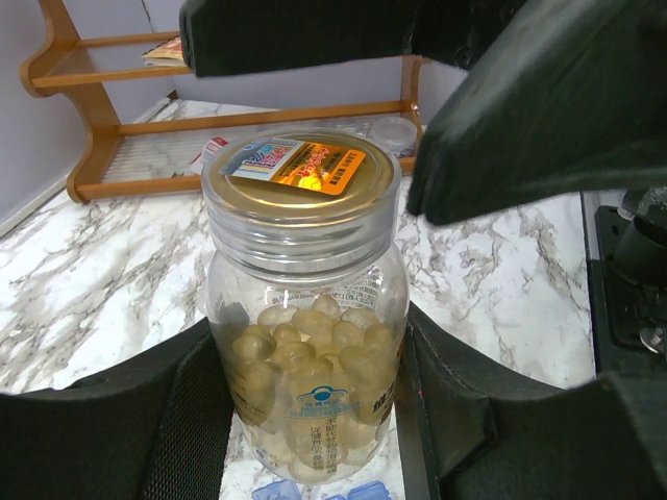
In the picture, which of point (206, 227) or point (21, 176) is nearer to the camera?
point (206, 227)

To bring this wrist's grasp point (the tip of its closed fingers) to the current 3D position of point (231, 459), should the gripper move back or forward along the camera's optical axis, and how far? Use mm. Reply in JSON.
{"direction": "forward", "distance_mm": 174}

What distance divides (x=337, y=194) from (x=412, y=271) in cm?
38.8

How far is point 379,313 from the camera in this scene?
9.0cm

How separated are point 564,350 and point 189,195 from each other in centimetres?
49.2

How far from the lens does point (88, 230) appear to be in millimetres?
532

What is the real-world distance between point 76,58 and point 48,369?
0.419 meters

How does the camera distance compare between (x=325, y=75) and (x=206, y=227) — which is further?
(x=325, y=75)

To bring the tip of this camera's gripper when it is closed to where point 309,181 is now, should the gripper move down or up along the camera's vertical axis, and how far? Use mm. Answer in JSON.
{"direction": "up", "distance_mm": 32}

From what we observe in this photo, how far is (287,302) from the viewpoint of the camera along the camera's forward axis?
0.081m

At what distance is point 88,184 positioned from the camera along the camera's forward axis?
0.575m

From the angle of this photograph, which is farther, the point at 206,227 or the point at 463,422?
the point at 206,227

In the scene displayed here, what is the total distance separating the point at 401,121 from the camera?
0.575 m

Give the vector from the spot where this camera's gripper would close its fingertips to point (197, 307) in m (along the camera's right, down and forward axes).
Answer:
(-0.141, 0.037, 0.282)

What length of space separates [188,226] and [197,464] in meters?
0.467

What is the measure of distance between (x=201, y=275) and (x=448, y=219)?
449mm

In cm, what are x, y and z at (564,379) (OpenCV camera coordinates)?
(19.8, 10.8, 35.3)

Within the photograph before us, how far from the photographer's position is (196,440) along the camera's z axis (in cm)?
9.3

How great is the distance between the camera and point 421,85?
66.7 cm

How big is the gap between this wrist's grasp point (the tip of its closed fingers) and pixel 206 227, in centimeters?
40.7

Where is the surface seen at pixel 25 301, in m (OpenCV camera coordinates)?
(-0.350, 0.052, 0.453)

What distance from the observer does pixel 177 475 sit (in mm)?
82

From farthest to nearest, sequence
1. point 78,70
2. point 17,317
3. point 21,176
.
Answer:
point 21,176 > point 78,70 > point 17,317

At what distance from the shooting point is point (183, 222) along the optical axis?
0.531 metres

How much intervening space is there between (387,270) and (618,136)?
4.7 cm

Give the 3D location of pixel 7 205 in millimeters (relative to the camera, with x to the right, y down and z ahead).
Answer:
(-465, -70, 569)

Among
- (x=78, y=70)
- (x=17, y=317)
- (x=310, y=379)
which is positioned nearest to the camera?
(x=310, y=379)
